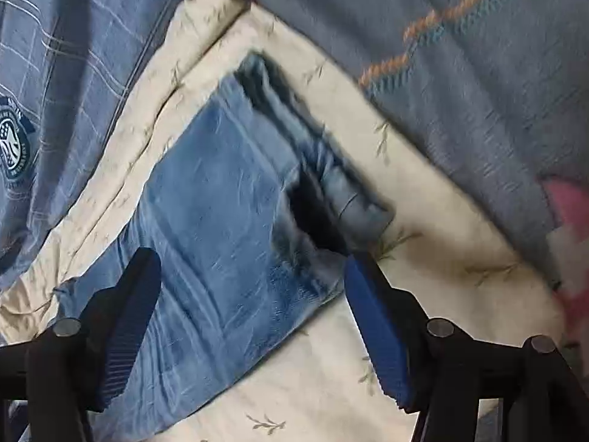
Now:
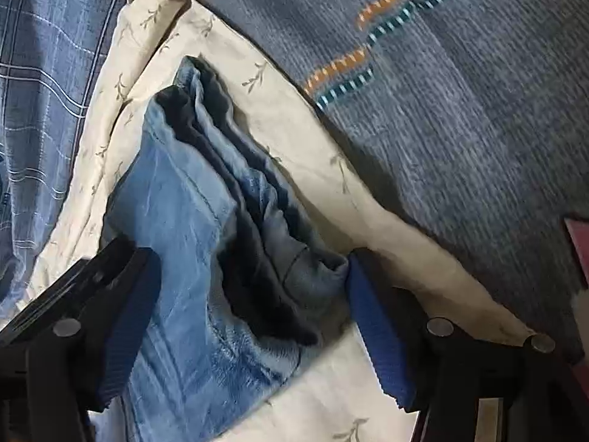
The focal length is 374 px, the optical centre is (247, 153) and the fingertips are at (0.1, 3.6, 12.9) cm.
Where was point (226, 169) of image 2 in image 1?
[290, 137]
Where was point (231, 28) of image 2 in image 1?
[293, 30]
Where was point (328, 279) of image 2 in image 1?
[377, 217]
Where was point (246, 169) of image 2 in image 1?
[308, 137]
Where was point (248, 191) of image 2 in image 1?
[308, 155]
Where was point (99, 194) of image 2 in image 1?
[139, 167]
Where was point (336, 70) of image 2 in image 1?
[384, 68]
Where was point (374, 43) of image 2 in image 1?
[414, 52]
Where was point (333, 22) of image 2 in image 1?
[383, 33]
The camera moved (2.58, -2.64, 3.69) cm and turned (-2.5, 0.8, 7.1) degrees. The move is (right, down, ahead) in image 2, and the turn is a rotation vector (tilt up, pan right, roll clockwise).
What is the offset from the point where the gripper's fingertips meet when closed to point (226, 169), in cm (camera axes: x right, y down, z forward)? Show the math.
In image 1: (290, 137)
Lens distortion: small
With the camera's turn undone = (290, 137) rotated by (2.5, -0.8, -7.1) degrees = (282, 116)
Parallax in x = 282 - 226 = 56 px
Pixels from centre = 282 - 247 = 35 px
Depth = (focal length × move right - pixels from centre × move ahead) / parallax = (374 × 2.58 - 35 × 3.69) / 56 = (964.92 - 129.15) / 56 = 835.77 / 56 = 14.9 cm
Right of the camera = (x - centre x) × depth / focal length = (226 - 247) × 14.9 / 374 = -0.8 cm
Down from the camera = (y - centre y) × depth / focal length = (169 - 153) × 14.9 / 374 = 0.6 cm
From the fingertips = (right, down, depth) - fingertips = (-0.8, 0.6, 14.9) - (0.1, 3.6, 12.9) = (-0.9, -3.0, 2.0) cm
Between the fingers? no
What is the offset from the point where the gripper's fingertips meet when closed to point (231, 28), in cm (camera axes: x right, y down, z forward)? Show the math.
In image 1: (293, 30)
Lens distortion: small
With the camera's turn undone = (293, 30) rotated by (2.5, -0.8, -7.1) degrees = (272, 7)
Parallax in x = 272 - 231 = 41 px
Pixels from centre = 272 - 247 = 25 px
Depth = (focal length × move right - pixels from centre × move ahead) / parallax = (374 × 2.58 - 25 × 3.69) / 41 = (964.92 - 92.25) / 41 = 872.67 / 41 = 21.3 cm
Right of the camera ≈ -1.0 cm
Down from the camera ≈ -7.4 cm
From the fingertips = (right, down, depth) - fingertips = (-1.0, -7.4, 21.3) - (0.1, 3.6, 12.9) = (-1.1, -11.0, 8.4) cm
Between the fingers? no
